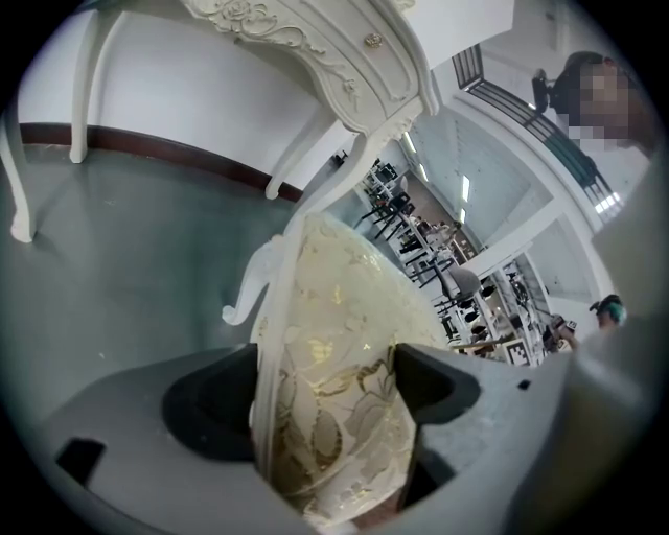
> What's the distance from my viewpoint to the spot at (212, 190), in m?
Approximately 0.546 m.
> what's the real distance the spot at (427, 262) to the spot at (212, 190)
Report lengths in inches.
Roughly 124.8 in.
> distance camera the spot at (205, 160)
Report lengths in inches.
Estimated at 20.1 in.
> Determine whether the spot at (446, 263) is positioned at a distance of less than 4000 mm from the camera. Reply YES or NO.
YES
